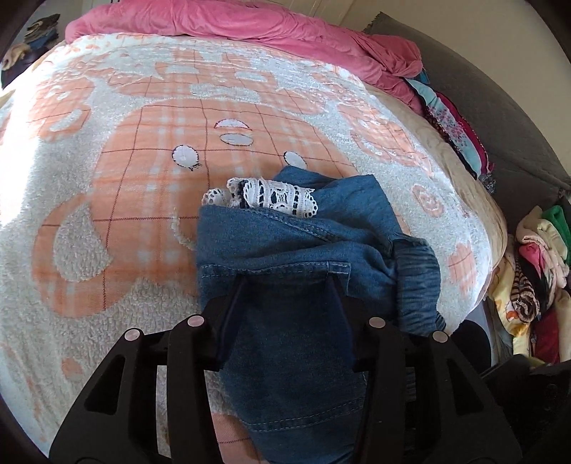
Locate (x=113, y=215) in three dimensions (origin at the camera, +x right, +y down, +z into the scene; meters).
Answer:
(-0.122, -0.009, 0.122)

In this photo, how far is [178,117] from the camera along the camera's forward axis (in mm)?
199

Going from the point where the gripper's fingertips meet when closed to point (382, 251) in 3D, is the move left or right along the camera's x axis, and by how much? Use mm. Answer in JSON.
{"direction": "right", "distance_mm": 64}

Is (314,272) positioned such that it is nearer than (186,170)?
Yes

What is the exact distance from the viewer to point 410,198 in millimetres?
286

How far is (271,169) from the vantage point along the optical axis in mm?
209

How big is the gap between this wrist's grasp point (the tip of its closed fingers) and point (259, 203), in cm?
5.2

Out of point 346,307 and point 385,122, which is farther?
point 385,122

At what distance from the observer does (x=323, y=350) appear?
100 millimetres

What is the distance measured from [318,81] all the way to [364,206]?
0.42 meters

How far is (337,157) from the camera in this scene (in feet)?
0.87

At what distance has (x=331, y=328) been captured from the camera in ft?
0.35

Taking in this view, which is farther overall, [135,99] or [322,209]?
[135,99]

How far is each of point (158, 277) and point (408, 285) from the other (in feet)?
0.50

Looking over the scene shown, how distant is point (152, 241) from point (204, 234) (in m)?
0.04

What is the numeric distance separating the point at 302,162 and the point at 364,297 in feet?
0.54

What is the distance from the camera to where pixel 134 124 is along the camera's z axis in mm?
171

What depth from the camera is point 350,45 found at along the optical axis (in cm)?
69.2

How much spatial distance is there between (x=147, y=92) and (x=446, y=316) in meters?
0.47

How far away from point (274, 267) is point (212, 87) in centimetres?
28.5

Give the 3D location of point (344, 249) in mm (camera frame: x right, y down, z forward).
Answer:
(32, 12, 118)

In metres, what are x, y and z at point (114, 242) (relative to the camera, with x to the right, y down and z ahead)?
(-0.113, 0.009, 0.114)

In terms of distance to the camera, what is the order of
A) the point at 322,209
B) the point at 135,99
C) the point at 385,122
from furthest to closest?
the point at 385,122, the point at 135,99, the point at 322,209

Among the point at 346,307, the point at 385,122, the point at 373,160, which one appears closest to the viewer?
the point at 346,307

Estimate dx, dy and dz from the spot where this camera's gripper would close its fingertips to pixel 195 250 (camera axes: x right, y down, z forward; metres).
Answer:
(-0.059, -0.020, 0.006)

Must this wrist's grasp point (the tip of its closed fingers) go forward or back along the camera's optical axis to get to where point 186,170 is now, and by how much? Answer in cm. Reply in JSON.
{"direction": "forward", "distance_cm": 3.8}

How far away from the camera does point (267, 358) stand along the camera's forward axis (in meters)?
0.10
